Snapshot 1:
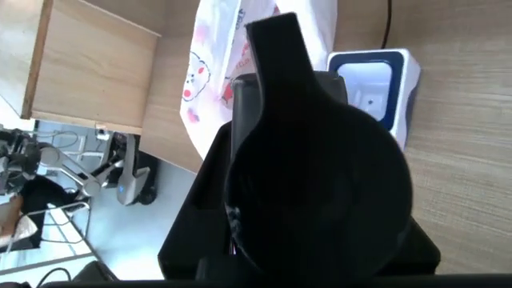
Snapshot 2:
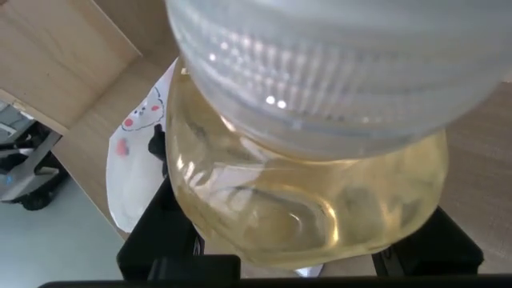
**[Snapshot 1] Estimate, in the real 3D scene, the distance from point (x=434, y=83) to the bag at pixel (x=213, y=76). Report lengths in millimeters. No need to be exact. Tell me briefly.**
approx 303 mm

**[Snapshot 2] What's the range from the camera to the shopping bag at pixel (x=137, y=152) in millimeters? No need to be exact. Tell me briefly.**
Approximately 401 mm.

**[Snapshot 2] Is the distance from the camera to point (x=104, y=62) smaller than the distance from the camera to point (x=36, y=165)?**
Yes

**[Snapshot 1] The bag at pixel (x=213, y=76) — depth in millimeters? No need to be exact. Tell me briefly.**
Estimated at 417 mm.

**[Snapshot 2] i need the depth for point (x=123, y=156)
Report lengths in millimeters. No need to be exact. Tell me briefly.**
Approximately 385 mm.

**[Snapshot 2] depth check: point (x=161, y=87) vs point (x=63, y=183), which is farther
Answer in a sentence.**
Point (x=63, y=183) is more distant.

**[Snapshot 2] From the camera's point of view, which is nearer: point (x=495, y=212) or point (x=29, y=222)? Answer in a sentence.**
It's point (x=495, y=212).

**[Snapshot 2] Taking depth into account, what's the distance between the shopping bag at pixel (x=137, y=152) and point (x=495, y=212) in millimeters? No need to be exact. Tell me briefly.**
Approximately 458 mm.

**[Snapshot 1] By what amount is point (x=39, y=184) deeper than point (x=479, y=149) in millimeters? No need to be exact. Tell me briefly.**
Around 1845 mm deeper.

